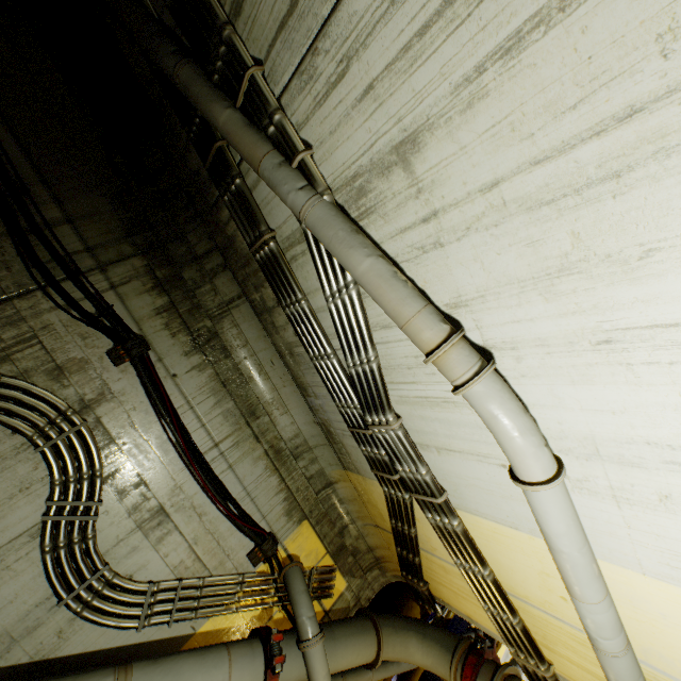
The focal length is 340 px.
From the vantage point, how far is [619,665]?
2367 millimetres

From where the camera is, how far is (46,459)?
331 cm

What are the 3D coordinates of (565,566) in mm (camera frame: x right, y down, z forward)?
(1465, 1472, 2217)

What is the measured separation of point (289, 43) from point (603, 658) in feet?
15.1

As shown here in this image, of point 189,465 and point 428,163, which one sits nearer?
point 428,163

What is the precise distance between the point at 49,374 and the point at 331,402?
294 centimetres

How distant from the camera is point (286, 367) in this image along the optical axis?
4480mm

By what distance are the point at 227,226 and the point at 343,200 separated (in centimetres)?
185

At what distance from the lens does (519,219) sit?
165cm

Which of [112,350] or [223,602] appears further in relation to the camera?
[223,602]

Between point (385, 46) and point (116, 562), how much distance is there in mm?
4977

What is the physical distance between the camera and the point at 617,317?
1562mm

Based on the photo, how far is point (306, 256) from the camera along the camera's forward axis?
9.78 feet

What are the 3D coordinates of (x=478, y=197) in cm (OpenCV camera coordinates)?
(70, -73, 173)

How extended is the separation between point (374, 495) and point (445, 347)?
325 centimetres

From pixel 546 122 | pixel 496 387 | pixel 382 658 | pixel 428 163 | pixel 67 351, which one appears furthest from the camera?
pixel 382 658

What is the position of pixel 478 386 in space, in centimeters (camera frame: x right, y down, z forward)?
(82, 27, 202)

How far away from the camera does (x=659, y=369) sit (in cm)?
155

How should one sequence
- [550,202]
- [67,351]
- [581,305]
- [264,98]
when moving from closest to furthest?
[550,202] → [581,305] → [264,98] → [67,351]

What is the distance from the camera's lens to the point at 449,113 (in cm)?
163

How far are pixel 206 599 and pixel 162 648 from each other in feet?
1.91

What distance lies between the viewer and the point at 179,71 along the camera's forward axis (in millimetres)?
2510

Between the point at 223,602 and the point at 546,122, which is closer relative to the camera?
the point at 546,122
